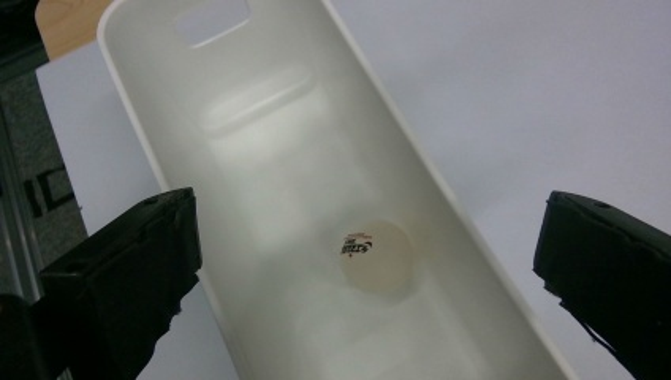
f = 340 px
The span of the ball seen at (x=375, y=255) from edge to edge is 4.3 cm.
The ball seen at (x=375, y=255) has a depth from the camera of 20.9 cm.
